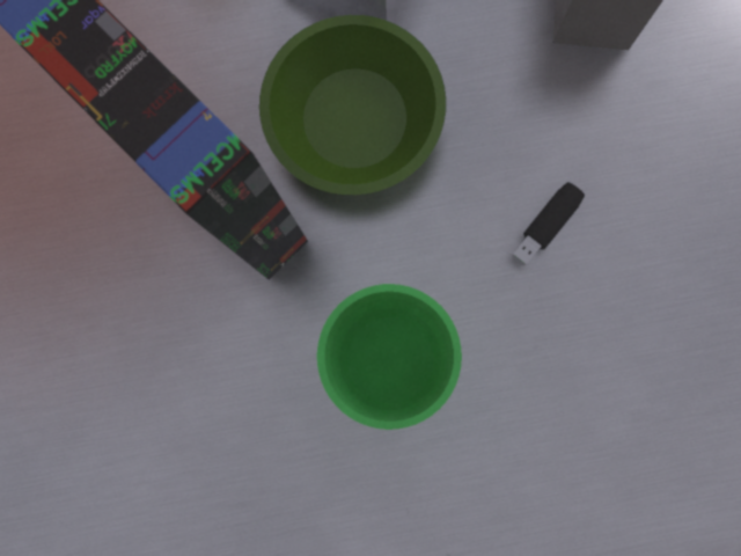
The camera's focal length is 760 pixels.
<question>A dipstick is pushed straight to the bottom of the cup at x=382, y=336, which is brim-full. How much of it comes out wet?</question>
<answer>5.7 cm</answer>
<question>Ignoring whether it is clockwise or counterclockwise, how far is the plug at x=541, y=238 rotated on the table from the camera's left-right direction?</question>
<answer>51 degrees</answer>
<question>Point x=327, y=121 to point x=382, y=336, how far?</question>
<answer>11.0 cm</answer>
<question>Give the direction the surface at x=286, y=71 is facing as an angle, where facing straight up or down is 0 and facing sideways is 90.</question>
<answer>60 degrees</answer>
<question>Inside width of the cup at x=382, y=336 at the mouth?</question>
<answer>5.3 cm</answer>
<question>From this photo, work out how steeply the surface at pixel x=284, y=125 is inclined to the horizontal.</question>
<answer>56 degrees</answer>
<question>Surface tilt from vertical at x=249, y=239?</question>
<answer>0 degrees</answer>
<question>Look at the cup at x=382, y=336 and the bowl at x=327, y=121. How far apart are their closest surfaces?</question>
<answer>4.9 cm</answer>
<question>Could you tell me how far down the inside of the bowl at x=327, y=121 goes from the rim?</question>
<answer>2.0 cm</answer>
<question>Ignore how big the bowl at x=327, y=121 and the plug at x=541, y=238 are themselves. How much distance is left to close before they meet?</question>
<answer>6.0 cm</answer>
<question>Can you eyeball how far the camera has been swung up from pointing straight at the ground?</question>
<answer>8 degrees</answer>
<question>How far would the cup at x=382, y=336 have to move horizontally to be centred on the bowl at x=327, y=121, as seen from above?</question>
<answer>12.1 cm</answer>
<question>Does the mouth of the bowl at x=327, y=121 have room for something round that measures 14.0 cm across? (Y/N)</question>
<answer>N</answer>
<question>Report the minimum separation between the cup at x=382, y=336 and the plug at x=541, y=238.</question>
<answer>5.2 cm</answer>
